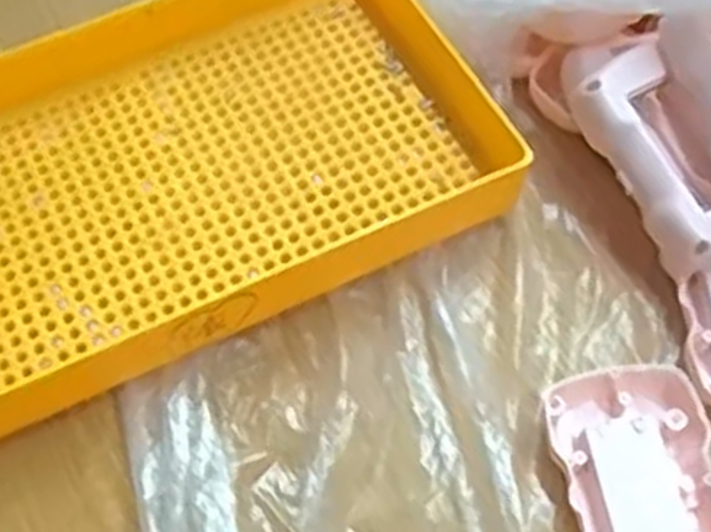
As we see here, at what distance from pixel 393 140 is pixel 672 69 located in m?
0.112

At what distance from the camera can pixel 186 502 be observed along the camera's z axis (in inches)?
14.27

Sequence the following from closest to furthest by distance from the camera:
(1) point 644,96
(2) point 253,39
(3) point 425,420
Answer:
(3) point 425,420, (1) point 644,96, (2) point 253,39

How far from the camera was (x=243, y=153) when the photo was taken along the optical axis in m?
0.447

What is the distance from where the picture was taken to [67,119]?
45.1 centimetres

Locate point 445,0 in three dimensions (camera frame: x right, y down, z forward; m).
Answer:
(0.036, -0.106, 0.433)

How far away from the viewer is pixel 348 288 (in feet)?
1.360

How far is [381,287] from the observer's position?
0.417 meters

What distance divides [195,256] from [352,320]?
2.63 inches

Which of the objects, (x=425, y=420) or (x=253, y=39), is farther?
(x=253, y=39)

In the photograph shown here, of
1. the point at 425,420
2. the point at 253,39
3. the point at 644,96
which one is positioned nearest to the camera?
the point at 425,420

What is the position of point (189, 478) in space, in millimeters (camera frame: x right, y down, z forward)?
(-57, 73, 369)

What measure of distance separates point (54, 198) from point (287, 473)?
0.149 metres

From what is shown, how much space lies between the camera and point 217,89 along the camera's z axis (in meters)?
0.463

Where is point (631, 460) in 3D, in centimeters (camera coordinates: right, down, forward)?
(9.6, 6.8, 38.2)

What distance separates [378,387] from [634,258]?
0.120 m

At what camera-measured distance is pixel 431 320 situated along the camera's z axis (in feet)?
1.358

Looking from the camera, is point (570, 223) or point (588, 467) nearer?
point (588, 467)

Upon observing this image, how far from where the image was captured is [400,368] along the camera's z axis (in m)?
0.395

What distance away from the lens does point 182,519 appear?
14.16 inches

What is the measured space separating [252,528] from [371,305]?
9.5 centimetres

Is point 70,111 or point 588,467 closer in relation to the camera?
point 588,467

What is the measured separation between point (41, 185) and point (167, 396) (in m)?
0.114
